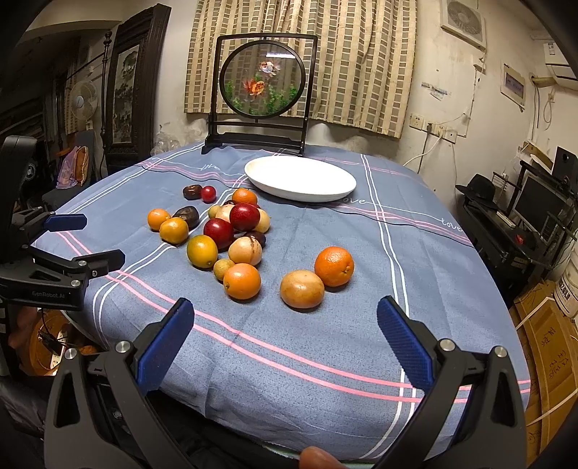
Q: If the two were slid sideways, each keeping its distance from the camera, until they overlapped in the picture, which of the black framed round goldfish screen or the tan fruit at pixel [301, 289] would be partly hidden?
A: the black framed round goldfish screen
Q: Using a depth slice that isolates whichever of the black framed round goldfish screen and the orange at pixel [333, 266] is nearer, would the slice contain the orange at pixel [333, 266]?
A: yes
